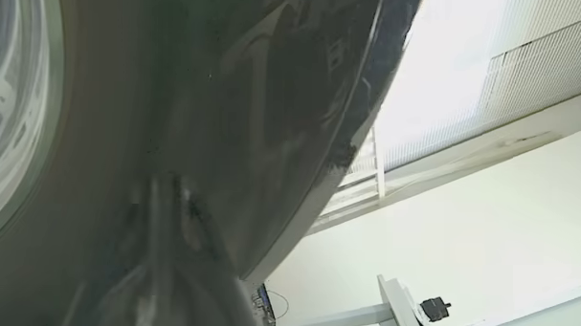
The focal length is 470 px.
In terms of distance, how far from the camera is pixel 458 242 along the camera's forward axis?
229.7cm

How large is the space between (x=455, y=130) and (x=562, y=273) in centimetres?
69.9

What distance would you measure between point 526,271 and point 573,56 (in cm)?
91.4

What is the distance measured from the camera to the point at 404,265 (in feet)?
7.497

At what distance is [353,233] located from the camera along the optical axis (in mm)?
2368

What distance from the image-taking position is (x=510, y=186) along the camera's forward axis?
7.757 feet

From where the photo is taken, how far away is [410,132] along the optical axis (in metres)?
2.224

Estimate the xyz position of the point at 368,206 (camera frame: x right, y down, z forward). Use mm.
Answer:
(353, 203, 2406)

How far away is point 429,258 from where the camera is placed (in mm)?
2283

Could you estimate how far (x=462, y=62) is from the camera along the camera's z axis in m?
1.911

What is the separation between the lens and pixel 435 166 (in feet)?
7.988

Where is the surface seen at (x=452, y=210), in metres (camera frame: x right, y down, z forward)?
(0.707, 0.205, 2.357)

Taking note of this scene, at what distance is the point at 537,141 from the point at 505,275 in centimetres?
64.9

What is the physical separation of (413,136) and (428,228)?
42.3 cm

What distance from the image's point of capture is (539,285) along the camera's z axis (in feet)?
7.231

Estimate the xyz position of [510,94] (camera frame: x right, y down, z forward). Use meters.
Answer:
(0.932, -0.308, 2.247)
